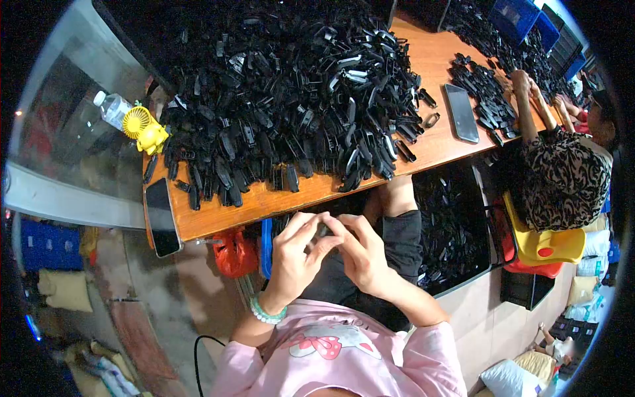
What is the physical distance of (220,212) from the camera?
0.36 m

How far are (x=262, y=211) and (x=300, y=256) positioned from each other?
150mm

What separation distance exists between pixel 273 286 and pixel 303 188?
0.18 meters

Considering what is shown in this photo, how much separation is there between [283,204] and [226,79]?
274 mm

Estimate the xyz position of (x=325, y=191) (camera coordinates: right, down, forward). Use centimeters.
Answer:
(2.0, -1.0, 35.9)

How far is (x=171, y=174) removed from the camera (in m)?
0.36

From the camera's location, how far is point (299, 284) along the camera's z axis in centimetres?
23.6

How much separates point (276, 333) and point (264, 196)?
11.43 inches

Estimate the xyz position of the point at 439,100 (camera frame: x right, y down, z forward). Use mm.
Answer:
(307, -236, 388)

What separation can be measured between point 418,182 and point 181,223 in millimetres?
807

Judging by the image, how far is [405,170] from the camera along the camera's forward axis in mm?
355

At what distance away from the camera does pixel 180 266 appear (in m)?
0.89

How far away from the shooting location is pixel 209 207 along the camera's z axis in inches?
14.30

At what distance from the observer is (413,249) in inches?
16.36

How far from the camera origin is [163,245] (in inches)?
15.81

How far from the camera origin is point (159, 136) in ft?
1.08

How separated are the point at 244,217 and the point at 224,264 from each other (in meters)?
0.57

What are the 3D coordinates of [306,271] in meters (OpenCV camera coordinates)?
(-0.010, 0.091, 0.237)
